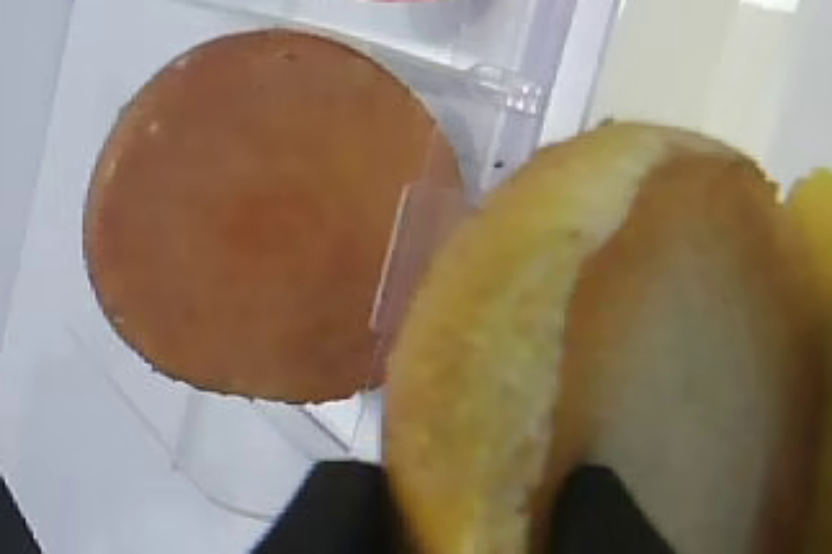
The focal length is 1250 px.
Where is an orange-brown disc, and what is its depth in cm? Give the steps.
Location: (258, 163)
Endpoints: (188, 380), (332, 41)
Apparent size = √((332 - 188)² + (380 - 41)²) = 368 px
Physical size ≈ 8.7 cm
Depth = focal length × physical size / apparent size = 1250 × 8.7 / 368 = 29.6 cm
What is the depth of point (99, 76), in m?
0.624
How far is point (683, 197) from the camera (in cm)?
12.6
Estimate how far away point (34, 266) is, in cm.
68.0
